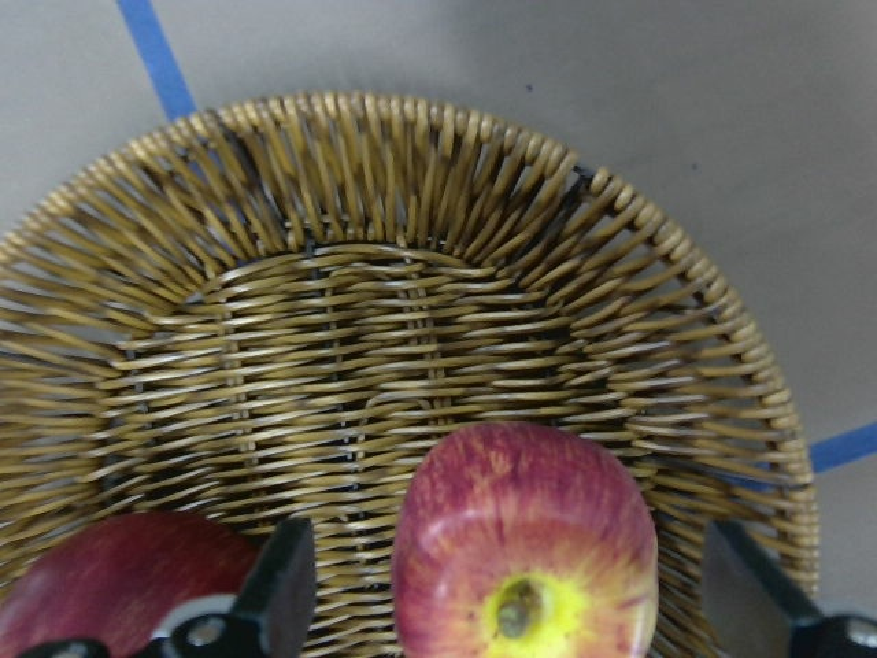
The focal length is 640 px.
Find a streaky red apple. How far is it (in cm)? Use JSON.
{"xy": [529, 547], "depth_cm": 13.7}
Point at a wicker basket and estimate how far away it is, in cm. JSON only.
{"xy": [413, 177], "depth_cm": 16.8}
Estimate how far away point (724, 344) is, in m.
0.16
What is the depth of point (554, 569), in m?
0.14
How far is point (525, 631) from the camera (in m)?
0.14
